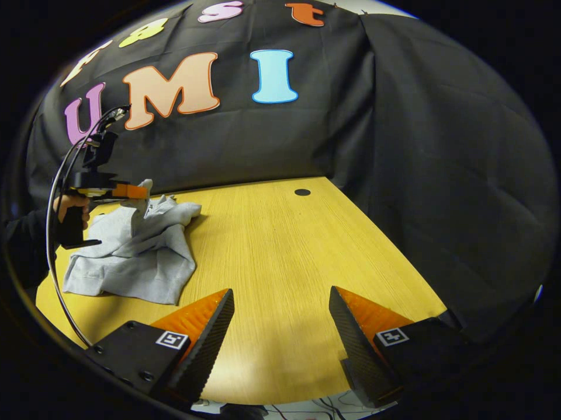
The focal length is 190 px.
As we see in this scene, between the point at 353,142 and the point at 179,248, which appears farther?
the point at 353,142

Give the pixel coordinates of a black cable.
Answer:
(53, 245)

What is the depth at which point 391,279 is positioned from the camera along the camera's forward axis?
28.7cm

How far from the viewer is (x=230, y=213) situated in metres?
0.531

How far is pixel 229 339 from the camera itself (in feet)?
0.678

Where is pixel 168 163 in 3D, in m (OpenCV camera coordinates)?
(-0.430, -0.206, 0.608)

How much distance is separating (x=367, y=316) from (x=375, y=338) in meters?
0.028

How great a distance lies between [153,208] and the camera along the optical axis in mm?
546

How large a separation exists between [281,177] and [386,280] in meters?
0.574

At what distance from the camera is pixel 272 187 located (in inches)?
26.80

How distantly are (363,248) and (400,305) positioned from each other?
0.559ft

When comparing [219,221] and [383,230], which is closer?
[219,221]

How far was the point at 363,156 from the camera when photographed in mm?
752

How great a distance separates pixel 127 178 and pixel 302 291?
2.648ft

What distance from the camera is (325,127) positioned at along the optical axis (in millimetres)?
659

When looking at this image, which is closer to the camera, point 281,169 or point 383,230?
point 281,169

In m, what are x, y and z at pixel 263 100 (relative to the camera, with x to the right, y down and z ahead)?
(-0.061, -0.451, 0.569)

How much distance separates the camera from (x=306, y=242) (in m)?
0.405
